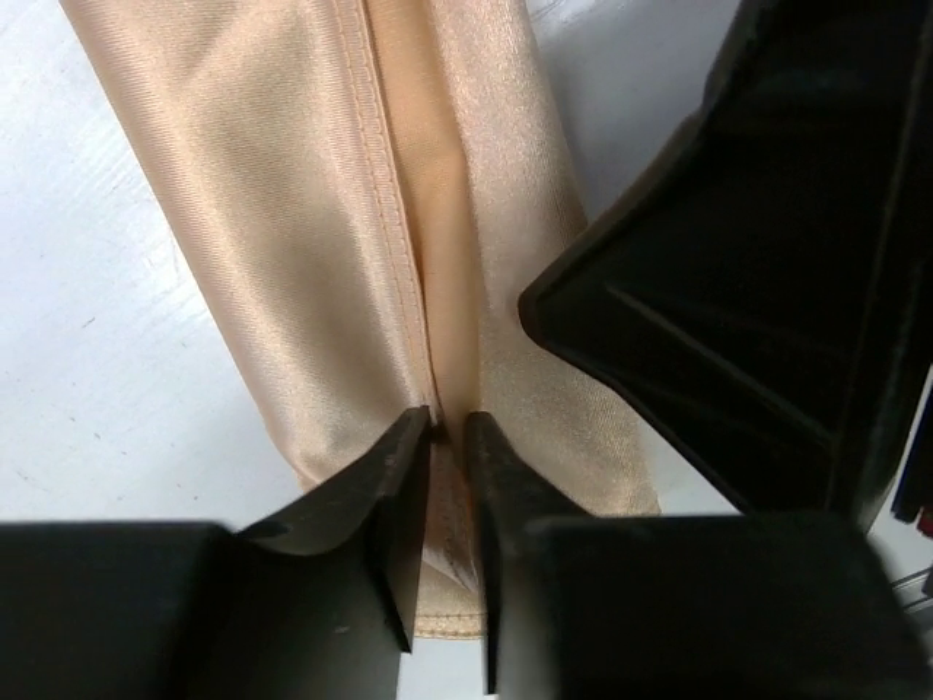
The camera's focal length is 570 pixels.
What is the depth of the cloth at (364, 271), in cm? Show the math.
Real size ≈ 9.8 cm
Opposite edges: (225, 339), (571, 172)
Size in pixels = √((571 − 225)² + (339 − 172)²) = 384 px
Distance = focal length × real size / size in pixels = 570 × 9.8 / 384 = 14.5 cm
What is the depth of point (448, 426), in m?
0.152
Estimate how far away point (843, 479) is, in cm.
7.7
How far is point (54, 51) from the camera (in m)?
0.134
